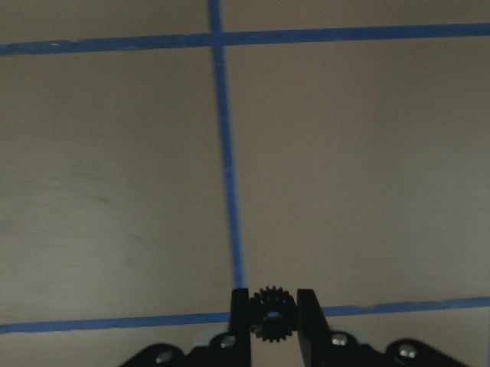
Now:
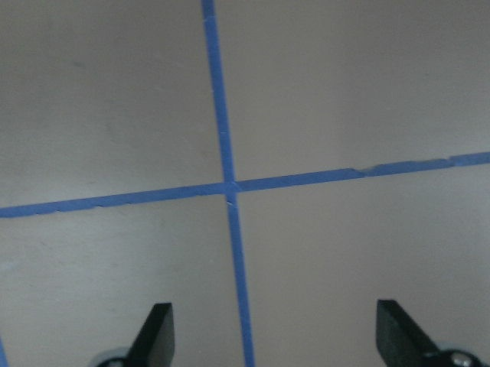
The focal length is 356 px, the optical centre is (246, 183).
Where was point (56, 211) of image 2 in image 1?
[73, 329]
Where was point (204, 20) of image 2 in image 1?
[229, 171]
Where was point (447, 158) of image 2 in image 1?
[441, 301]
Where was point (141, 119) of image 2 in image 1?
[162, 252]
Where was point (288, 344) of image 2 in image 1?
out of view
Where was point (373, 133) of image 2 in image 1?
[376, 276]
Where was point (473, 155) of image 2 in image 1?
[465, 299]
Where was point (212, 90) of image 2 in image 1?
[231, 231]
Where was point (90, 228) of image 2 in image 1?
[105, 346]
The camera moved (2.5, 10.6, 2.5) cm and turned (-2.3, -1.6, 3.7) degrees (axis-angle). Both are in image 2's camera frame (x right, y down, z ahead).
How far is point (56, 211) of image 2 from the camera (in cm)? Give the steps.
Match in image 1: (73, 329)
Lens distortion: small
Corrected for the turn = (73, 329) rotated by (2.3, 1.6, -3.7) degrees = (97, 321)
Shift in y = 321 - 211 = 110 px
Pixels from centre = 321 - 183 = 138 px
Depth = (focal length * move down - pixels from centre * move ahead) / shift = (356 * 10.6 - 138 * 2.5) / 110 = (3773.6 - 345) / 110 = 3428.6 / 110 = 31.2 cm
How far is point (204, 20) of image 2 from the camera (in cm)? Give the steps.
Match in image 1: (229, 171)
Lens distortion: small
Corrected for the turn = (229, 171) rotated by (2.3, 1.6, -3.7) degrees = (238, 157)
Shift in y = 157 - 20 = 137 px
Pixels from centre = 157 - 183 = -26 px
Depth = (focal length * move down - pixels from centre * move ahead) / shift = (356 * 10.6 - (-26) * 2.5) / 137 = (3773.6 - (-65)) / 137 = 3838.6 / 137 = 28.0 cm
